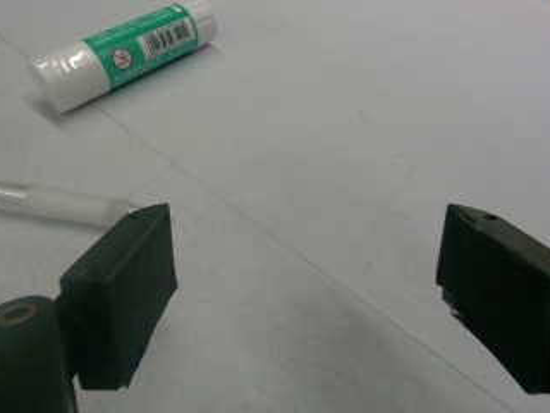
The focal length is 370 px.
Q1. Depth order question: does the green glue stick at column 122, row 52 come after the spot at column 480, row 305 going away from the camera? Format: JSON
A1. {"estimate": true}

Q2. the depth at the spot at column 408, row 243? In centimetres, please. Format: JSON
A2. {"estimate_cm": 14.8}

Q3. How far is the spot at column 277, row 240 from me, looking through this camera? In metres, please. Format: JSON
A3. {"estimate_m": 0.145}

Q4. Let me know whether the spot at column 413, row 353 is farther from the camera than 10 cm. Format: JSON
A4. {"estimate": true}

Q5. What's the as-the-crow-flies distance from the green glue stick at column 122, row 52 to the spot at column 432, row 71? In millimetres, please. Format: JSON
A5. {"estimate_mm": 170}

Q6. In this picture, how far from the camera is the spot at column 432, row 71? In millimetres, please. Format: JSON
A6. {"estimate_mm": 219}

